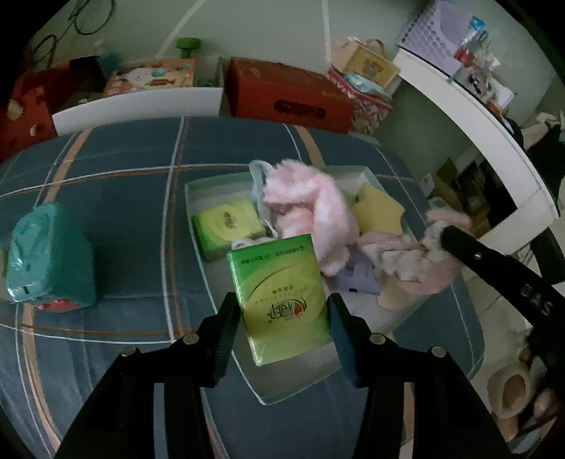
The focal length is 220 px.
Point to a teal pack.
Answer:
(49,258)

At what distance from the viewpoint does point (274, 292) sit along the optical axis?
10.6 cm

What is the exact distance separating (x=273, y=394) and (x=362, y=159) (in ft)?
1.438

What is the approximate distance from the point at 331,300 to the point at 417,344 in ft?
0.791

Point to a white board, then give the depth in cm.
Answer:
[138,106], 29.6 cm

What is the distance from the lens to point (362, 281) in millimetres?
229

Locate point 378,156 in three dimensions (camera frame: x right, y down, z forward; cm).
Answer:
(22.9, -20.5, 44.9)

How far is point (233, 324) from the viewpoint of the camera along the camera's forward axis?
99 mm

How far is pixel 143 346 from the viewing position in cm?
15.5

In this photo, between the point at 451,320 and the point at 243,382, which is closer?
the point at 243,382

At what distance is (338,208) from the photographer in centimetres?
17.7

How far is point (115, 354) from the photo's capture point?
0.140 m

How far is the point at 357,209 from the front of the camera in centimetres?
24.1

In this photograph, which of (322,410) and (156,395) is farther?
(322,410)

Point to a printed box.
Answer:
(152, 72)

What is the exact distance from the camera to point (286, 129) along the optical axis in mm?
387

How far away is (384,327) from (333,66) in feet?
2.624

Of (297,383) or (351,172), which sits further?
(351,172)

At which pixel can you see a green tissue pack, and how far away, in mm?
[283, 293], 107 mm

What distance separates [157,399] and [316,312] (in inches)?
6.73

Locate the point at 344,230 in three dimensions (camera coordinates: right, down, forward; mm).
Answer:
(53, -10, 176)

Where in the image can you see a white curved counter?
(477,117)

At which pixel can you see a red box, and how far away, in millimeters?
(288, 95), 440 millimeters
